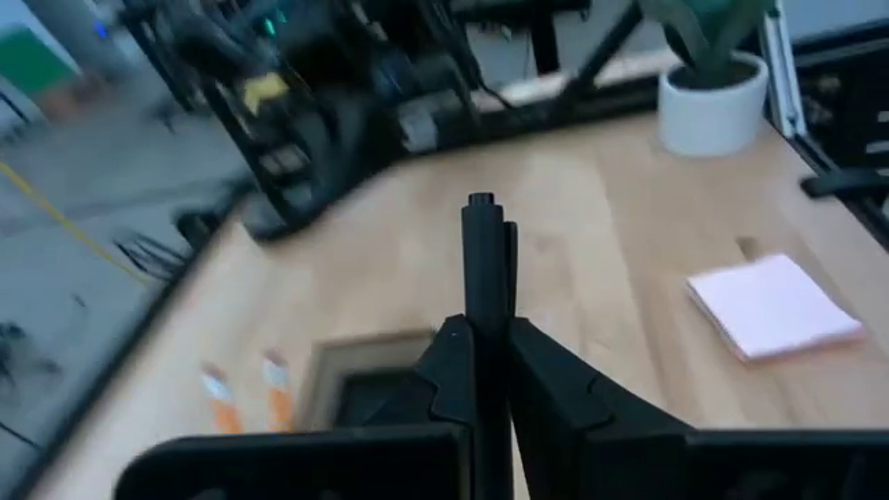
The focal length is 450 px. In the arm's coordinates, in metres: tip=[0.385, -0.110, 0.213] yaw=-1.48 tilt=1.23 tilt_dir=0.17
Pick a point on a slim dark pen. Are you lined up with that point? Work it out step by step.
Slim dark pen: at (482, 271)
Going straight down, the gripper lands at: (489, 333)
Gap right in the picture ≈ 0.002 m
Gap up in the picture ≈ 0.003 m
Picture right, in the arm's axes = (cos(yaw), sin(yaw)) = (cos(-1.48), sin(-1.48)) = (0.091, -0.996)
Picture up, in the arm's axes = (-sin(yaw), cos(yaw)) = (0.996, 0.091)
Move = gap right * picture right + gap up * picture up = 0.002 * (0.091, -0.996) + 0.003 * (0.996, 0.091) = (0.003, -0.002) m
New position = tip + move = (0.385, -0.110) + (0.003, -0.002) = (0.388, -0.112) m
Length of the move = sqrt(0.003^2 + (-0.002)^2) = 0.004 m
Lined up (within 0.02 m)? 0.004 < 0.02, so yes
